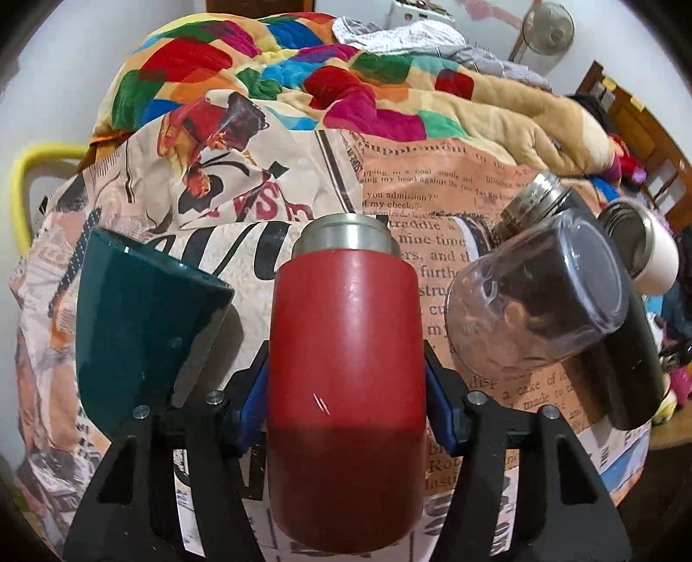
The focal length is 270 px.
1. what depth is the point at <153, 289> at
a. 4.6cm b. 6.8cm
b.
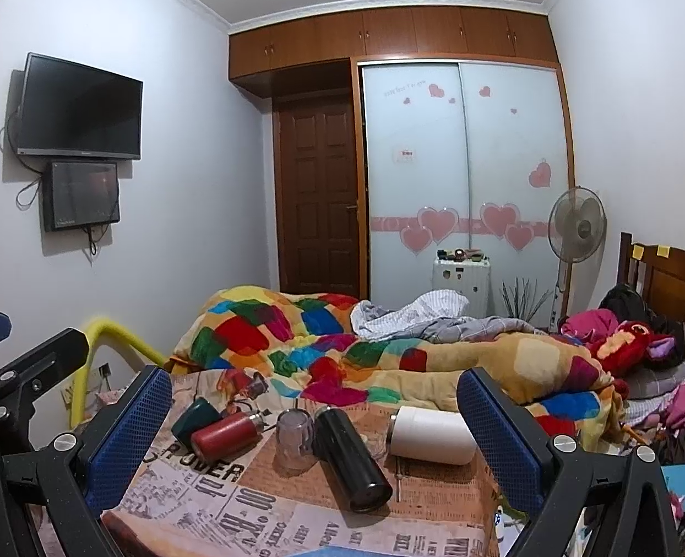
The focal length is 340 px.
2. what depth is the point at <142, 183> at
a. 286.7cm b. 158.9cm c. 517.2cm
b.
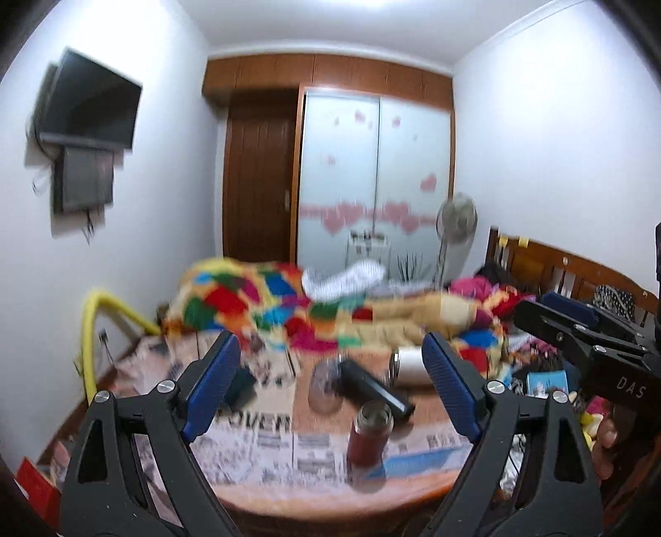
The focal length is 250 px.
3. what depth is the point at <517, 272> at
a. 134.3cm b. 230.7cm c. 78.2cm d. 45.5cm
a.
